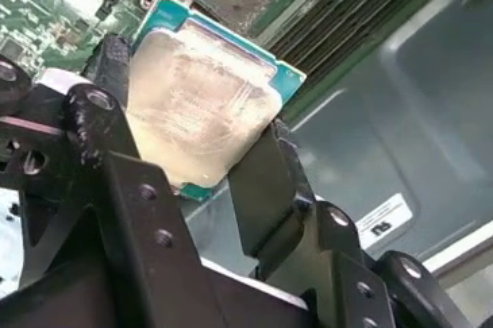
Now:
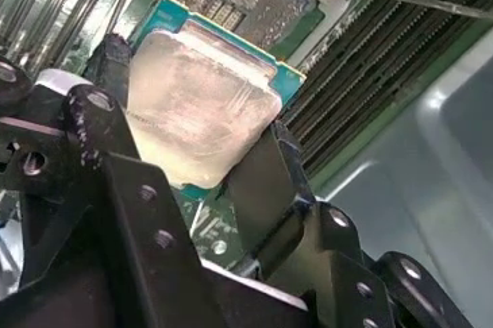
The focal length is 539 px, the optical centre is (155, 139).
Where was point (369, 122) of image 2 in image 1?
[344, 58]
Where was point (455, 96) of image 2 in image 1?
[407, 45]
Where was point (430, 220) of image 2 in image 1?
[383, 121]
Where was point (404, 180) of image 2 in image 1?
[367, 98]
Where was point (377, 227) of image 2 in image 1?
[345, 131]
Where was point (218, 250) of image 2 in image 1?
hidden
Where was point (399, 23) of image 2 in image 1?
out of view
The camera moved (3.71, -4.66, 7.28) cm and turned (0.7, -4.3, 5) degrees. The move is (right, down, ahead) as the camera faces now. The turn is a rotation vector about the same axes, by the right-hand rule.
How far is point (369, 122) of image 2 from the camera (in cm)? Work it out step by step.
In image 1: (344, 58)
Lens distortion: small
Corrected for the turn = (344, 58) rotated by (-0.7, 4.3, -5) degrees = (382, 44)
Parallax in y = 44 - 122 = -78 px
Pixels from centre = 44 - 139 = -95 px
Depth = (focal length * move down - pixels from centre * move ahead) / parallax = (539 * (-4.66) - (-95) * 7.28) / (-78) = (-2511.74 - (-691.6)) / (-78) = -1820.14 / (-78) = 23.3 cm
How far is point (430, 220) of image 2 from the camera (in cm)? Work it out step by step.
In image 1: (383, 121)
Lens distortion: small
Corrected for the turn = (383, 121) rotated by (-0.7, 4.3, -5) degrees = (430, 105)
Parallax in y = 105 - 220 = -115 px
Pixels from centre = 105 - 139 = -34 px
Depth = (focal length * move down - pixels from centre * move ahead) / parallax = (539 * (-4.66) - (-34) * 7.28) / (-115) = (-2511.74 - (-247.52)) / (-115) = -2264.22 / (-115) = 19.7 cm
